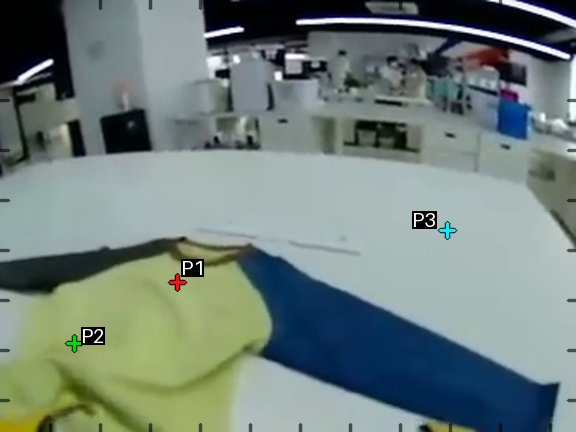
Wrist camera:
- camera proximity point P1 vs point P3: point P1
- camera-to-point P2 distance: 29.6 cm
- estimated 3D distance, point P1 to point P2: 16.7 cm
